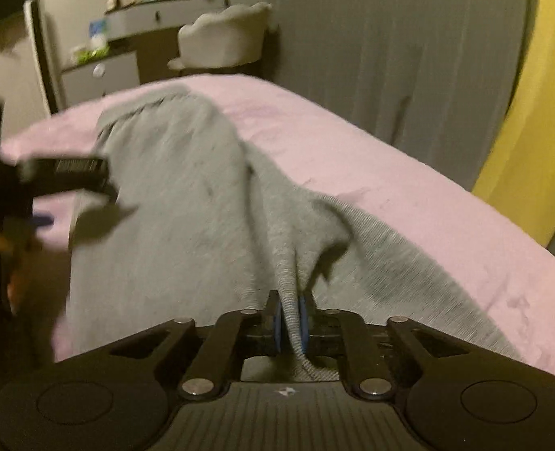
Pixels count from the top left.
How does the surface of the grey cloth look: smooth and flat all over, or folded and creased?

The grey cloth is folded and creased, with a raised ridge running toward the gripper.

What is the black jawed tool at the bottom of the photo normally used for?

It is used for gripping and picking up objects.

How far does the camera sit from the spot seen at (424, 196)? Answer in cm. Roughly is fine. Format: JSON

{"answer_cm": 27}

Let me know the depth of point (36, 221). Answer in cm. Roughly is fine. Format: JSON

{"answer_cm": 19}

Estimate the real-world distance between point (511, 274) and the spot seen at (424, 196). Answer in cm. Roughly is fine. Format: JSON

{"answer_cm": 12}

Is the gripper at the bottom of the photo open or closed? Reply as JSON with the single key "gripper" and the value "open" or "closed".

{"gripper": "closed"}

